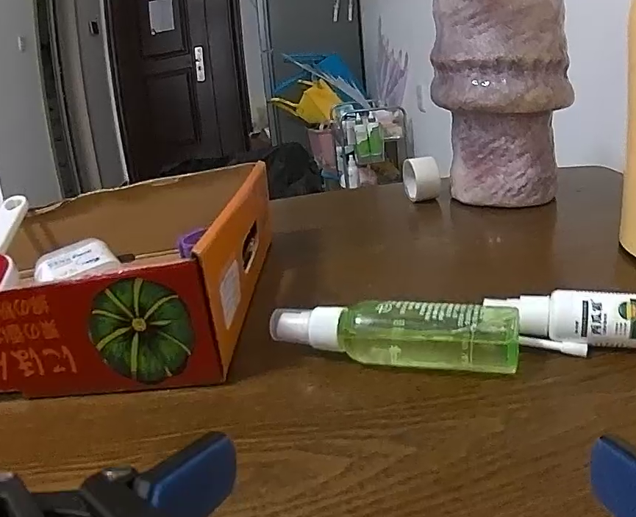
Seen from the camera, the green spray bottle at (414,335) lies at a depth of 0.261 metres.
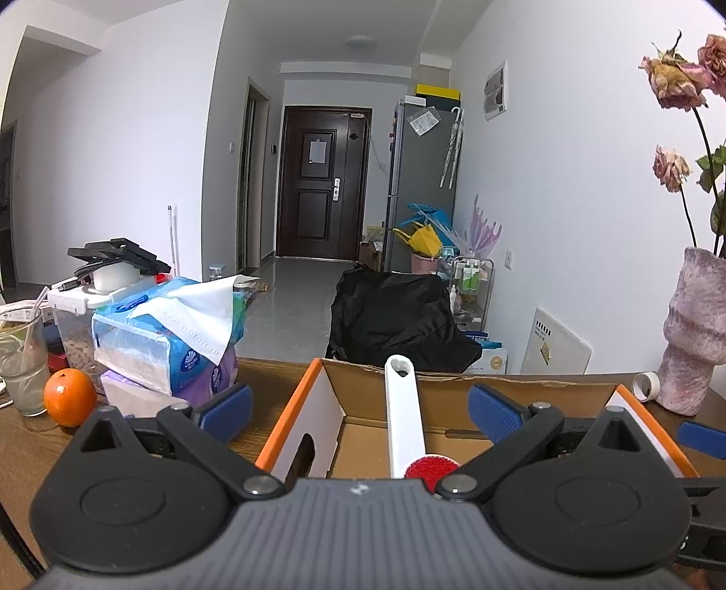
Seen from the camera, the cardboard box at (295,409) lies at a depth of 0.238 metres.
